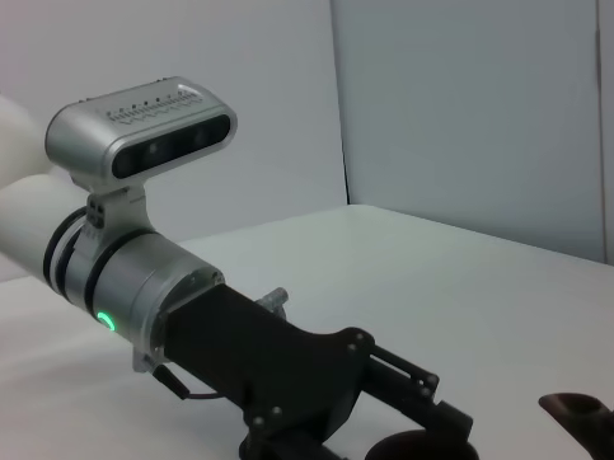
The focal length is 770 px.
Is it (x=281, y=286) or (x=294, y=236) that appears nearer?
(x=281, y=286)

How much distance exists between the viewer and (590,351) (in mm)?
516

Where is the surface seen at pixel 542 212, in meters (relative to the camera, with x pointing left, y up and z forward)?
(-0.232, 0.017, 0.759)

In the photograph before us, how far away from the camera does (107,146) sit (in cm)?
35.3

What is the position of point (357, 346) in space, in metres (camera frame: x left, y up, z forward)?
(-0.024, -0.056, 0.371)

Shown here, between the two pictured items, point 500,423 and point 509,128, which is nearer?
point 500,423

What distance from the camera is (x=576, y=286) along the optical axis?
0.638m

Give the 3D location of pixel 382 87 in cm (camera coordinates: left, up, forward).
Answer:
(-8.9, 17.0, 90.9)

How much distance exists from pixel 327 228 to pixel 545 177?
272 mm

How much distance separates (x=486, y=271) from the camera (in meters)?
0.698

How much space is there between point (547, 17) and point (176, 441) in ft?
1.617

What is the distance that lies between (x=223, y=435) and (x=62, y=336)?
241 millimetres

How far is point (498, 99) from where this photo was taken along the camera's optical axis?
2.517 feet

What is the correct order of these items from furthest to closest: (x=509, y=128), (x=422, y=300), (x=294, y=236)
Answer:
(x=294, y=236) → (x=509, y=128) → (x=422, y=300)

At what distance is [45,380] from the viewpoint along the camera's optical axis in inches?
21.88

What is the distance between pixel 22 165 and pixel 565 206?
49.8 cm

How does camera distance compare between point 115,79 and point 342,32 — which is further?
point 342,32

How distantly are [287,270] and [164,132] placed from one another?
1.330 feet

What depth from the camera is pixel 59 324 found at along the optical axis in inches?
26.33

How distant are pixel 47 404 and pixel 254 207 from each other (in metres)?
0.462

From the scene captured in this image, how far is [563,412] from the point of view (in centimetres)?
29.9

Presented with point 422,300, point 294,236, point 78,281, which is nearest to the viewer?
point 78,281

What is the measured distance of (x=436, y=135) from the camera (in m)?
0.855
